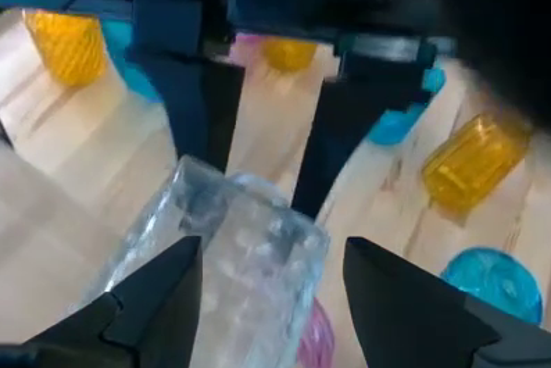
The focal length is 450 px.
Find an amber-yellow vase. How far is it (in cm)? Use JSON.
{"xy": [480, 153], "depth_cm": 39.4}
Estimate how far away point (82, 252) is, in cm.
22.6
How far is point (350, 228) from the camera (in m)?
0.422
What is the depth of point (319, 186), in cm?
14.5
